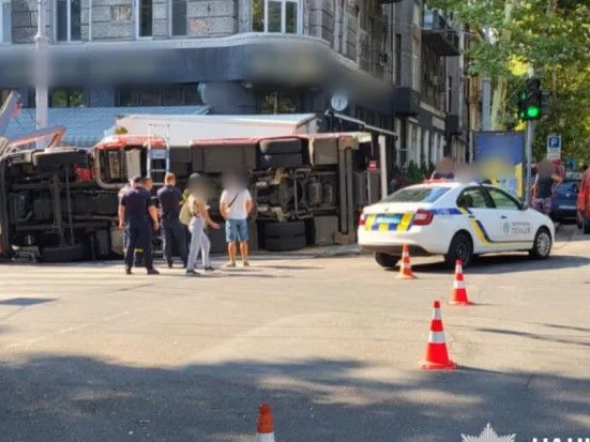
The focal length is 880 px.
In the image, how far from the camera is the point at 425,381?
6568 mm

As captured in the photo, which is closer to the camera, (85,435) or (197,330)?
(85,435)

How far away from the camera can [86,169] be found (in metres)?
18.2

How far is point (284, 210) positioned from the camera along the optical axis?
750 inches

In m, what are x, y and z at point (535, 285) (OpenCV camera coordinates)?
(3.31, 0.88, 11.96)

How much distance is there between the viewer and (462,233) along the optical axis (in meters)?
14.4

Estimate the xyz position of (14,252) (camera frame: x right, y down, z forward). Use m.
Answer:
(-5.73, 0.63, 18.28)

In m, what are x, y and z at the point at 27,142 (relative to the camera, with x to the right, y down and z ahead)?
(-5.69, -1.66, 18.97)

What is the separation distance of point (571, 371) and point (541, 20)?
83.8ft

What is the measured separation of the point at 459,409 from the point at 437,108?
43158 millimetres

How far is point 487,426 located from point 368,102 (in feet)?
91.3

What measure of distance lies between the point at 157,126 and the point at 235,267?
5133 mm

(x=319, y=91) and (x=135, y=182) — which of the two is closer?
(x=135, y=182)

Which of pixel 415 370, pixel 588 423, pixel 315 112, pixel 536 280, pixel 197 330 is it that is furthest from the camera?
pixel 315 112

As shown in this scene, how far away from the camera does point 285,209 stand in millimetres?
19071

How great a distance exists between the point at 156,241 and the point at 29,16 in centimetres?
1451

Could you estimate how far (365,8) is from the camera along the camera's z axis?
33.5m

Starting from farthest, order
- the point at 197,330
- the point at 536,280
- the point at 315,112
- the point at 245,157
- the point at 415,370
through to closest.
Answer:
the point at 315,112 > the point at 245,157 > the point at 536,280 > the point at 197,330 > the point at 415,370

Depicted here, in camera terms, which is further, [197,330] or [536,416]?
[197,330]

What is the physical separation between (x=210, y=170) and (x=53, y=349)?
10794mm

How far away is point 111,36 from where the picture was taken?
28.1 metres

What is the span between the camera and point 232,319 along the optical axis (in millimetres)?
9550

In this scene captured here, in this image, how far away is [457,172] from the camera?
24.9 meters
